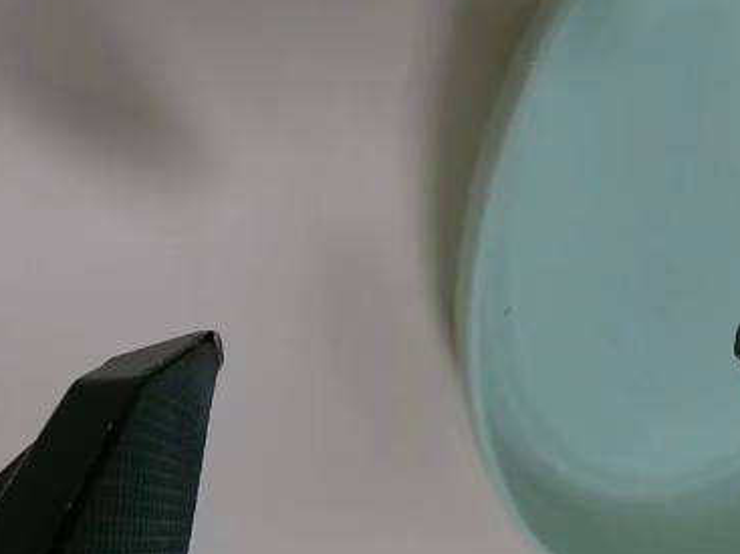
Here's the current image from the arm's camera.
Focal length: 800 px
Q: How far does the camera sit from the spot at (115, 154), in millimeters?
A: 128 millimeters.
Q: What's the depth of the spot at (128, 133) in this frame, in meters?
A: 0.128 meters.
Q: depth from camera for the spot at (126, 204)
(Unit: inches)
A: 5.2 inches.
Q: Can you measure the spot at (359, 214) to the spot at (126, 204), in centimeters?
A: 4.2 centimeters.
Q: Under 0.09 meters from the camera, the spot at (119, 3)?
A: Nope.
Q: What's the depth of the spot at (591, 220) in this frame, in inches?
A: 6.5 inches.
